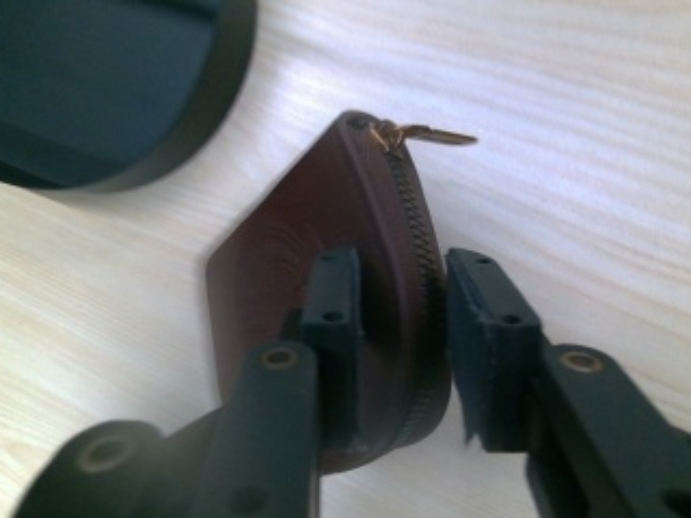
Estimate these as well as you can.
> How far does the camera sit from the spot at (627, 80)? Tell me briefly.
Roughly 167 mm from the viewpoint.
> Camera distance of the spot at (400, 24)? Tell me briefly.
181 mm or so.
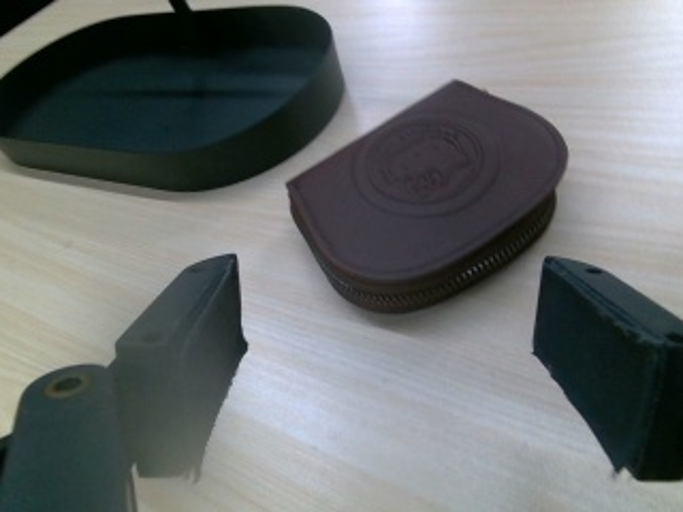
> How far does the camera sit from the spot at (248, 92)? Tell me briefly.
Roughly 314 mm from the viewpoint.
> Camera distance of the brown pouch at (434, 186)? Tell me briefly.
183 mm or so.
